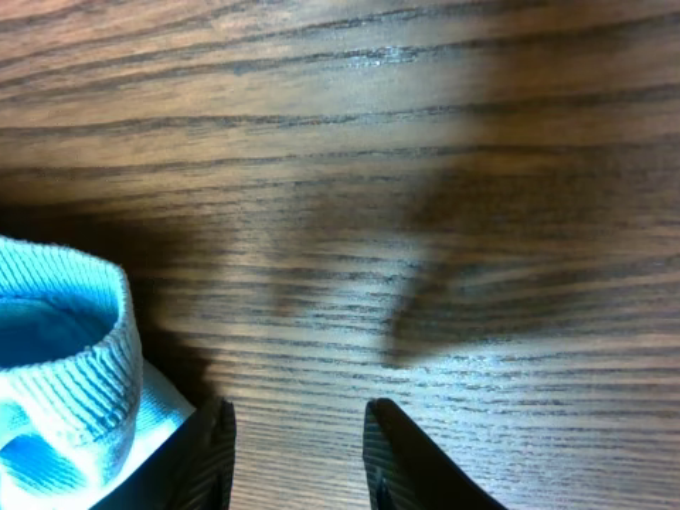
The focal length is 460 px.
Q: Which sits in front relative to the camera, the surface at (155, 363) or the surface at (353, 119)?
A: the surface at (353, 119)
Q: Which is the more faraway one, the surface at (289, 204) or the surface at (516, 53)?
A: the surface at (289, 204)
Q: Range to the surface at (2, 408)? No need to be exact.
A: approximately 90 mm
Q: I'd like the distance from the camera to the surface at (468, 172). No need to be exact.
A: approximately 85 mm
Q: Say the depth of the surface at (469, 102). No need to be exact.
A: approximately 80 mm
